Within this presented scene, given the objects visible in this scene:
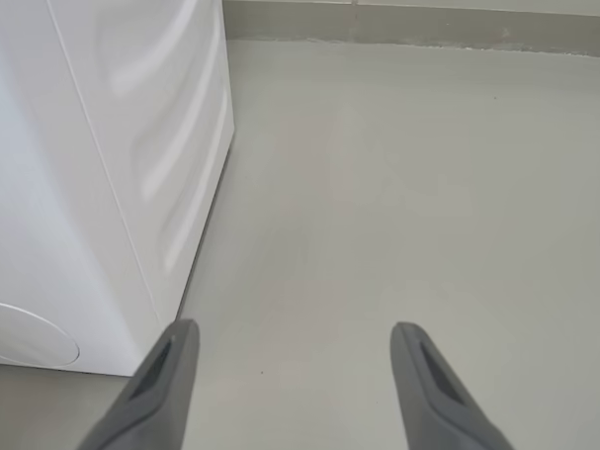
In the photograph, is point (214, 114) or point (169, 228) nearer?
point (169, 228)

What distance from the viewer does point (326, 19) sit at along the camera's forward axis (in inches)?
34.50

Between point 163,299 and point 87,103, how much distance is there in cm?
20.2

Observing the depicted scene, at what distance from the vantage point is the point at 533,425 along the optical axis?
404mm

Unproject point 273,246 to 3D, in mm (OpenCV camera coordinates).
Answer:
(-31, 26, 555)

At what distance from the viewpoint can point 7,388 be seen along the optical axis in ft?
1.426

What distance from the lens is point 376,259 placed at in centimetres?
53.9

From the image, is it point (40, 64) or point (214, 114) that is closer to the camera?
point (40, 64)

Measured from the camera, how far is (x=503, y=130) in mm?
712

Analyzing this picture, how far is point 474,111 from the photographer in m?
0.746

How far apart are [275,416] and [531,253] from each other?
0.334 metres

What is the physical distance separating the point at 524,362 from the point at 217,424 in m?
0.285

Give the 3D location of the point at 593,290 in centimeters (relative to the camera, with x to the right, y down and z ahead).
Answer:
(30.4, 6.8, 50.7)

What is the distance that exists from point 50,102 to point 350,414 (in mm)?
330

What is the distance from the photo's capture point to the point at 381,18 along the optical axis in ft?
2.851

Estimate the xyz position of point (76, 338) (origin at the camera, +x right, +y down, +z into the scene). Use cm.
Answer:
(-18.1, 9.2, 37.8)

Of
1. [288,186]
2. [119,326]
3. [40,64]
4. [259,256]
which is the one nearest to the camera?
[40,64]

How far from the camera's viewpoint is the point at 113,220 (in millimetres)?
328

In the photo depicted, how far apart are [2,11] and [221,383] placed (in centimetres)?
33.5

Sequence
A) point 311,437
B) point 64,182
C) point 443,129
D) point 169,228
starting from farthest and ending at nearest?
1. point 443,129
2. point 169,228
3. point 311,437
4. point 64,182

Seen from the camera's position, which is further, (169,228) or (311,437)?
(169,228)

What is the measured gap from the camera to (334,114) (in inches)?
29.29

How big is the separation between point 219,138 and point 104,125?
0.305 metres
